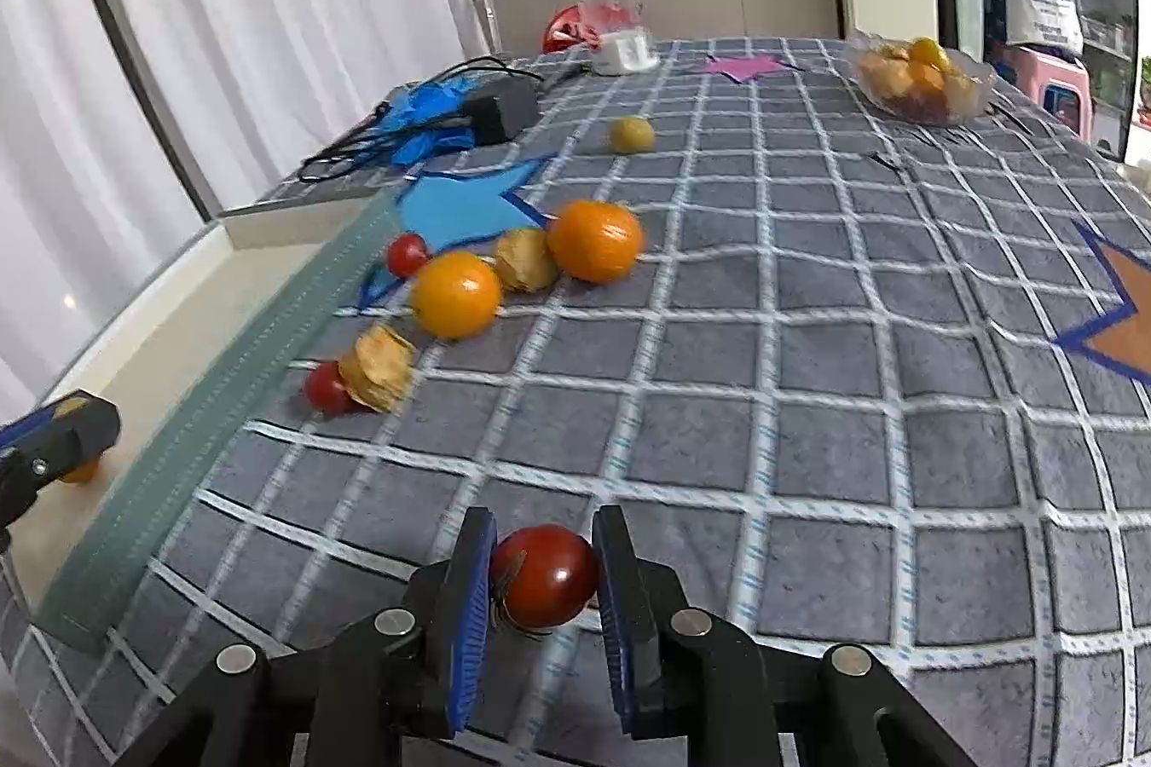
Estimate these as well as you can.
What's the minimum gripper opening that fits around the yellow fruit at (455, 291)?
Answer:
around 35 mm
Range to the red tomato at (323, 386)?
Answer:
around 195 mm
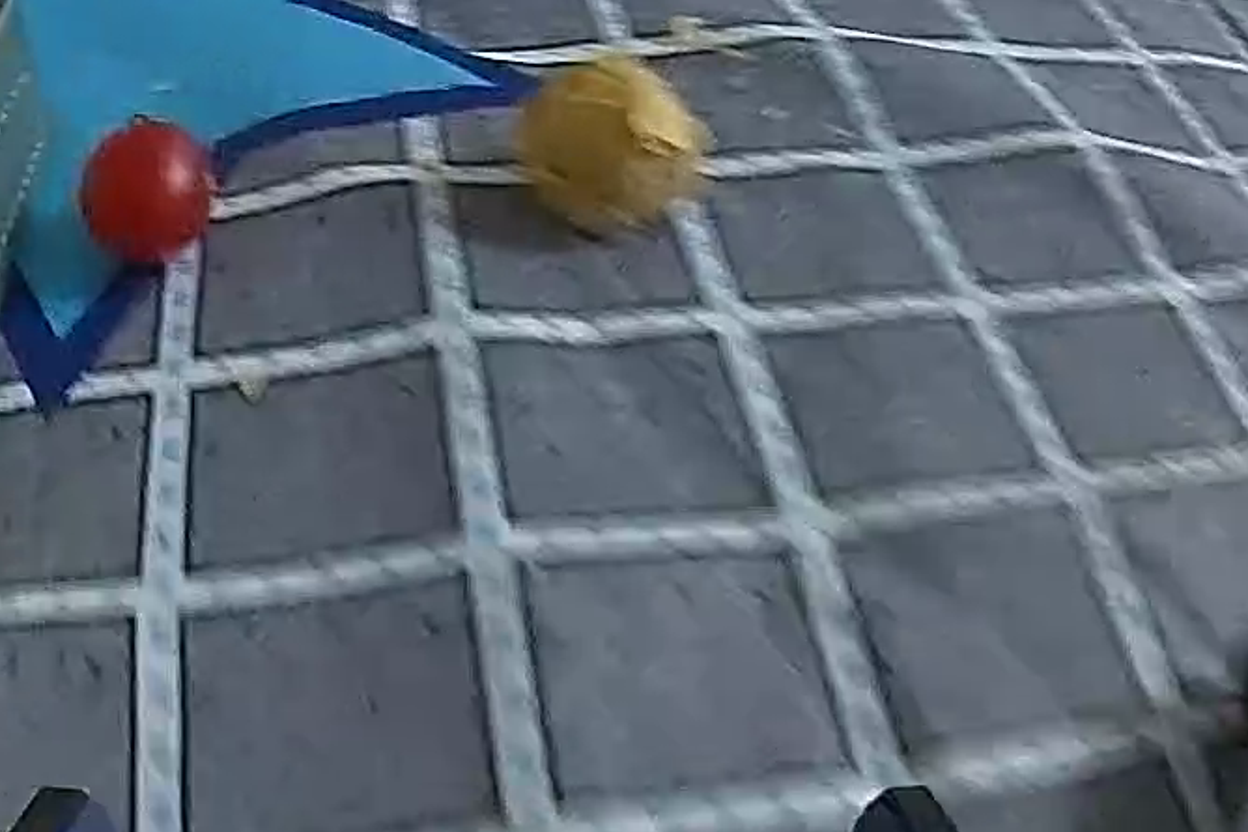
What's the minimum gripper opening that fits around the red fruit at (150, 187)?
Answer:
around 22 mm
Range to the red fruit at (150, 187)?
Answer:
around 167 mm
